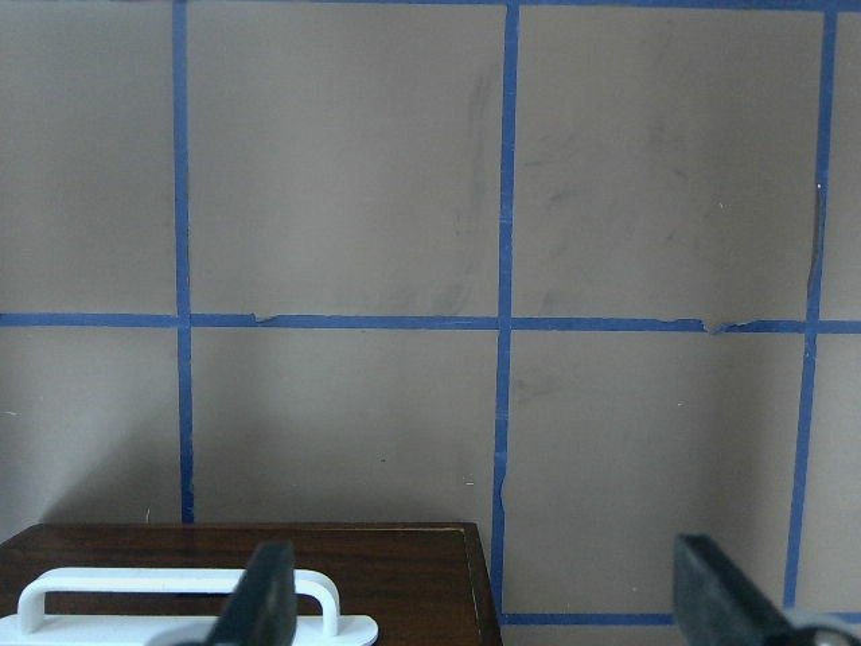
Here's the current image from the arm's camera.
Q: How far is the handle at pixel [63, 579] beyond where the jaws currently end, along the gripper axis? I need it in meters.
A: The handle at pixel [63, 579] is 0.156 m ahead.
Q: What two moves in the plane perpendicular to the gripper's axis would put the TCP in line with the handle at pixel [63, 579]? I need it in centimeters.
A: It's 20.5 cm left and 9.0 cm down.
